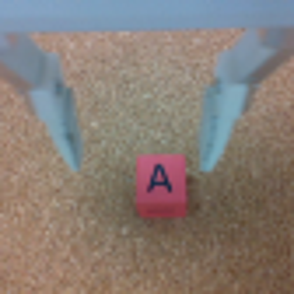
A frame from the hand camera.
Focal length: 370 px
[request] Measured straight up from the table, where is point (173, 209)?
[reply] Around 0.018 meters.
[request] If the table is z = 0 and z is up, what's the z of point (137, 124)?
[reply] Around 0.000 meters.
